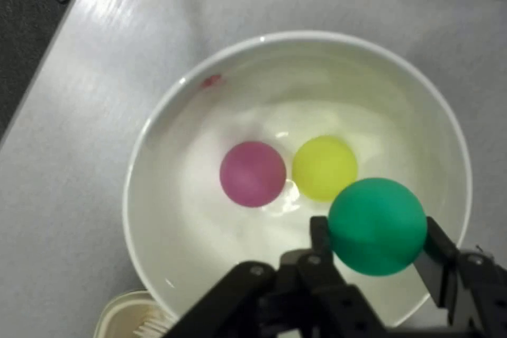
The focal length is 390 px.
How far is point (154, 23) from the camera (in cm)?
22.7
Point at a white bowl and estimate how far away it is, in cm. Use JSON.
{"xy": [308, 85], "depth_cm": 21.9}
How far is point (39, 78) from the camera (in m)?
0.229
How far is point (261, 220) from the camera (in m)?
0.263
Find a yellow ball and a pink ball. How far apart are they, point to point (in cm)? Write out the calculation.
Yellow ball: at (325, 163), depth: about 22.7 cm
Pink ball: at (252, 165), depth: about 21.7 cm
Offset in the image plane: about 4.2 cm
Depth offset = 22.7 - 21.7 = 1.0 cm
Total distance = sqrt(offset in the image plane^2 + depth offset^2) = sqrt(4.2^2 + 1.0^2) = 4.3 cm
